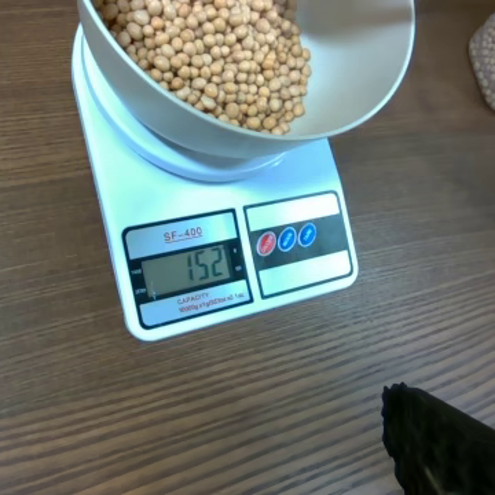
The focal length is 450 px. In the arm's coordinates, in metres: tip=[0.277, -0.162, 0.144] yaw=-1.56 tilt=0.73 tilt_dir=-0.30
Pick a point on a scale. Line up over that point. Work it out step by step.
Scale: at (231, 242)
Going straight down, the gripper lands at: (107, 374)
Error right in the image ≈ 0.065 m
Error up in the image ≈ 0.073 m
Image right, in the arm's axes = (cos(yaw), sin(yaw)) = (cos(-1.56), sin(-1.56)) = (0.011, -1.000)
Image up, in the arm's axes = (-sin(yaw), cos(yaw)) = (1.000, 0.011)
Move = error right · image right + error up · image up = 0.065 · (0.011, -1.000) + 0.073 · (1.000, 0.011) = (0.074, -0.064) m
Target = tip + move = (0.277, -0.162) + (0.074, -0.064) = (0.351, -0.226) m
Distance to move = √(0.074² + (-0.064)²) = 0.098 m
Lined up before moving (within 0.02 m)? 0.098 ≥ 0.02, so no
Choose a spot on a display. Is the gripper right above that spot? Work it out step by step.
Display: at (179, 272)
Going straight down, the gripper lands at: (107, 374)
Error right in the image ≈ 0.035 m
Error up in the image ≈ 0.055 m
Image right, in the arm's axes = (cos(yaw), sin(yaw)) = (cos(-1.56), sin(-1.56)) = (0.011, -1.000)
Image up, in the arm's axes = (-sin(yaw), cos(yaw)) = (1.000, 0.011)
Move = error right · image right + error up · image up = 0.035 · (0.011, -1.000) + 0.055 · (1.000, 0.011) = (0.055, -0.034) m
Target = tip + move = (0.277, -0.162) + (0.055, -0.034) = (0.332, -0.196) m
Distance to move = √(0.055² + (-0.034)²) = 0.065 m
Lined up (within 0.02 m)? 0.065 ≥ 0.02, so no
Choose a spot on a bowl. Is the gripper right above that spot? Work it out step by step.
Bowl: at (359, 32)
Going straight down, the gripper lands at: (107, 374)
Error right in the image ≈ 0.118 m
Error up in the image ≈ 0.183 m
Image right, in the arm's axes = (cos(yaw), sin(yaw)) = (cos(-1.56), sin(-1.56)) = (0.011, -1.000)
Image up, in the arm's axes = (-sin(yaw), cos(yaw)) = (1.000, 0.011)
Move = error right · image right + error up · image up = 0.118 · (0.011, -1.000) + 0.183 · (1.000, 0.011) = (0.184, -0.116) m
Target = tip + move = (0.277, -0.162) + (0.184, -0.116) = (0.461, -0.278) m
Distance to move = √(0.184² + (-0.116)²) = 0.218 m
Lined up (within 0.02 m)? 0.218 ≥ 0.02, so no
